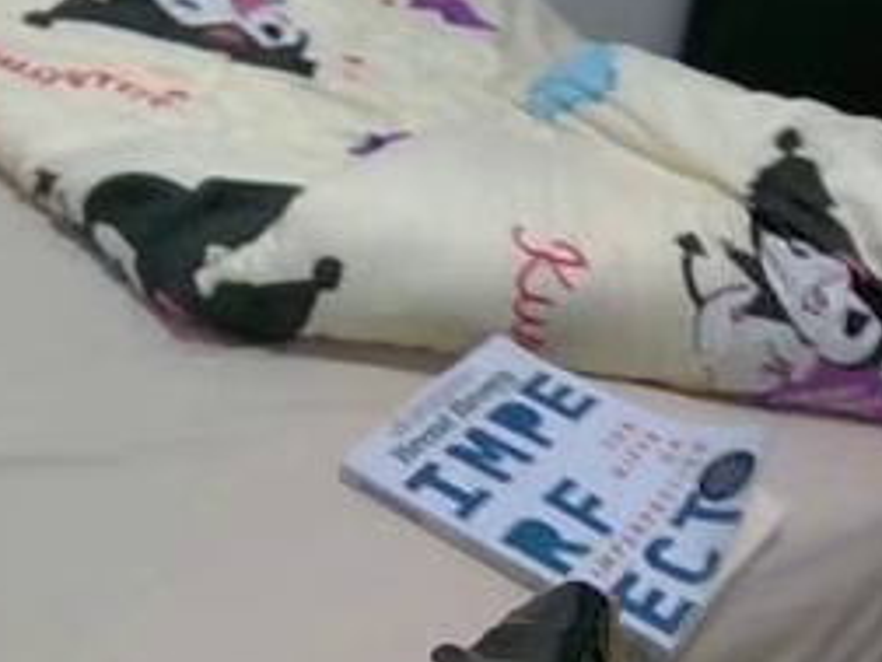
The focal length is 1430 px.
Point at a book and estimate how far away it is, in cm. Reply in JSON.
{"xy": [519, 457], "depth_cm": 72.1}
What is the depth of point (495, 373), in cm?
76.9
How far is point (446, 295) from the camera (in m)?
0.77
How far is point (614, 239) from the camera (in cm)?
80.0
